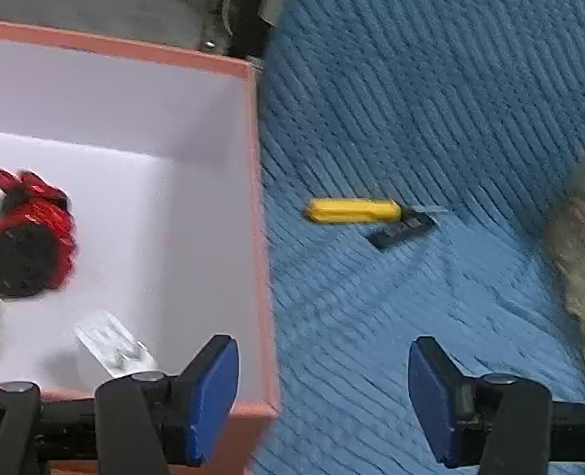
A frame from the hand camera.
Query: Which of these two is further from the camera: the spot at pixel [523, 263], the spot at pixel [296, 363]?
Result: spot at pixel [523, 263]
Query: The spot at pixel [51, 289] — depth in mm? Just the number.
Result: 424
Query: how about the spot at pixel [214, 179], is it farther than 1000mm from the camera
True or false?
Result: false
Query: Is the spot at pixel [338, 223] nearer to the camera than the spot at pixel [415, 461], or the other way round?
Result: spot at pixel [415, 461]
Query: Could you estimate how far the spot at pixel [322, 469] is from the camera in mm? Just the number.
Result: 387
